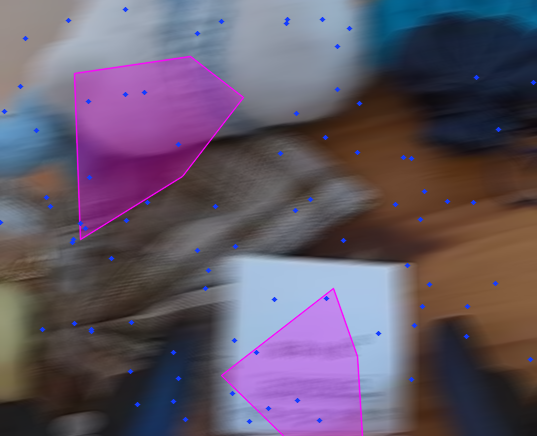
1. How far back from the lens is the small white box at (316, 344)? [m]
0.100 meters
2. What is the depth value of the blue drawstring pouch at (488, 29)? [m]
0.116 meters
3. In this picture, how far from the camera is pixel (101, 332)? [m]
0.145 meters
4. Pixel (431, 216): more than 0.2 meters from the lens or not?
no
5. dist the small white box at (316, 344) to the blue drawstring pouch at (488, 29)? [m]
0.096 meters
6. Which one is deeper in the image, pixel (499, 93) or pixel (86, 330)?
pixel (86, 330)
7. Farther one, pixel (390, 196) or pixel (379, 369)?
pixel (390, 196)
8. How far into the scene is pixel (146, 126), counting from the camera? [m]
0.154 meters
